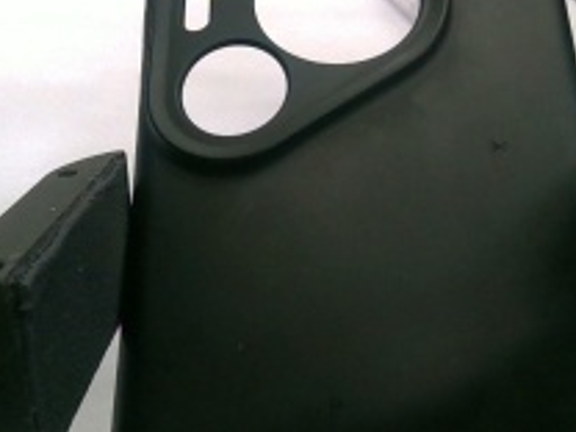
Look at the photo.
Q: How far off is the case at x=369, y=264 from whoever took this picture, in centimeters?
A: 8.6
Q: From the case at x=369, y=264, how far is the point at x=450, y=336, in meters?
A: 0.015
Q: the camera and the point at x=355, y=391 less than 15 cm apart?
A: yes
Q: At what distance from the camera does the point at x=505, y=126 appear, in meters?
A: 0.090
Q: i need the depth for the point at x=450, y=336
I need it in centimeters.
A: 8.4
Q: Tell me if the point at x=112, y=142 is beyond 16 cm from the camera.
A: yes
